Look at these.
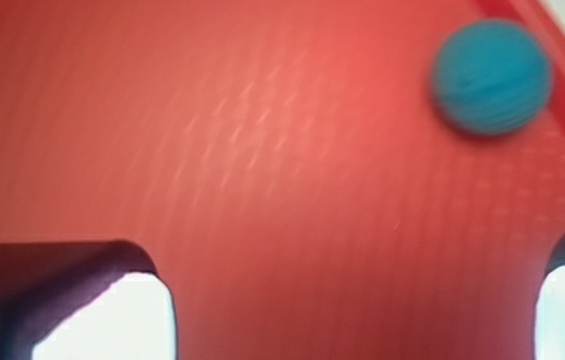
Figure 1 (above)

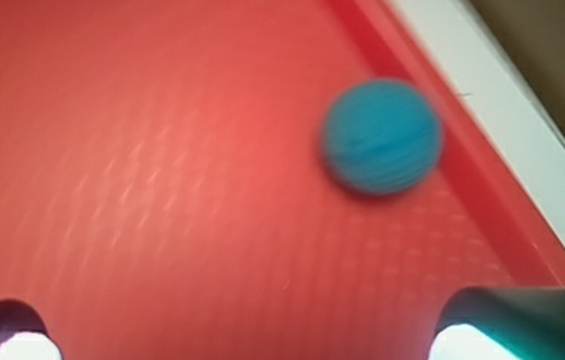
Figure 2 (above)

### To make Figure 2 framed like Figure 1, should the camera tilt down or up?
down

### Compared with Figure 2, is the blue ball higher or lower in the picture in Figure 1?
higher

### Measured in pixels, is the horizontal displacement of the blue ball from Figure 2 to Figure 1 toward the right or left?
right

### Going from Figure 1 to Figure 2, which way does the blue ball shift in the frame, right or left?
left

